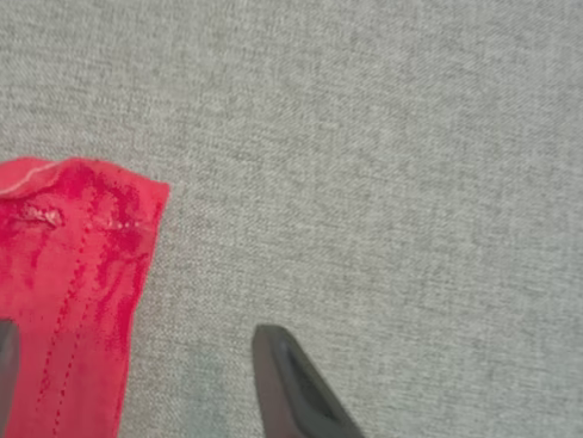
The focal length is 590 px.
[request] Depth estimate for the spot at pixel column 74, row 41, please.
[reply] 0.149 meters
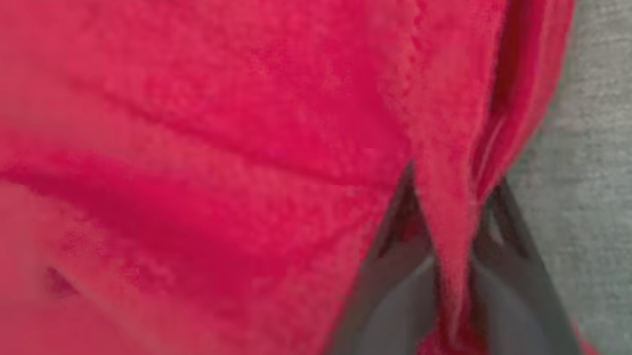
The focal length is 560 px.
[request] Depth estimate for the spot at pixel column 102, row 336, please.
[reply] 0.141 meters
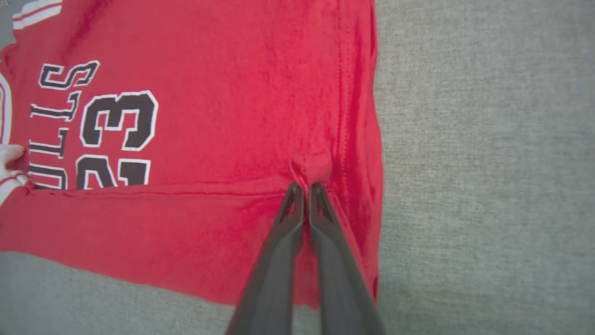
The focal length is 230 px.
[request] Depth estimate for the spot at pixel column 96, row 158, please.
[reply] 0.169 meters
